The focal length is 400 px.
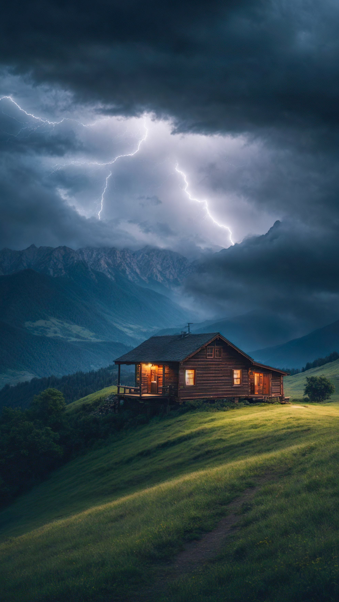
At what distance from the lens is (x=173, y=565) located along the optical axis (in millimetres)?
13226

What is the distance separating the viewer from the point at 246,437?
27.1 meters

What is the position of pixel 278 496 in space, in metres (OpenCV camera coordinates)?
(4.13, 7.47, 15.28)

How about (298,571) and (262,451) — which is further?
(262,451)

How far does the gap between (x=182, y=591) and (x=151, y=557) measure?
9.40ft

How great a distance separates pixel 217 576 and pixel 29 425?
51.2 meters

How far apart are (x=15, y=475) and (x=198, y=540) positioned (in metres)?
43.7

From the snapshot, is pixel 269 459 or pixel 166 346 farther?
pixel 166 346

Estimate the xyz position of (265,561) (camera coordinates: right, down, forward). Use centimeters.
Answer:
(265, 720, 1115)

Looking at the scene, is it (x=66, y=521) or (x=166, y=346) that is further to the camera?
(x=166, y=346)

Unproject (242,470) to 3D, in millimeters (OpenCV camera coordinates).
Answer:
(3481, 8182, 19282)

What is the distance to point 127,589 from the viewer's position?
483 inches

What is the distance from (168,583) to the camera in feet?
39.6

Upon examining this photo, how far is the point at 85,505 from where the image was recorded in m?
27.0

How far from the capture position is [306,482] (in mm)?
15429

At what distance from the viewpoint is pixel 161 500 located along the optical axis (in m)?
18.8

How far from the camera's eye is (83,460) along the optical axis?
46384 millimetres

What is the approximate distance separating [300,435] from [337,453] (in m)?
7.12

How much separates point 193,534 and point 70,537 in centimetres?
700

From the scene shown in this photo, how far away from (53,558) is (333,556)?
1151 cm

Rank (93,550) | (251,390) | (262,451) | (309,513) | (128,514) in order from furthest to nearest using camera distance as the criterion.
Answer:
1. (251,390)
2. (262,451)
3. (128,514)
4. (93,550)
5. (309,513)

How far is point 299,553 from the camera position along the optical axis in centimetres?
1090

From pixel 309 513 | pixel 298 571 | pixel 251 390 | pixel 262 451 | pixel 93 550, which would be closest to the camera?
pixel 298 571
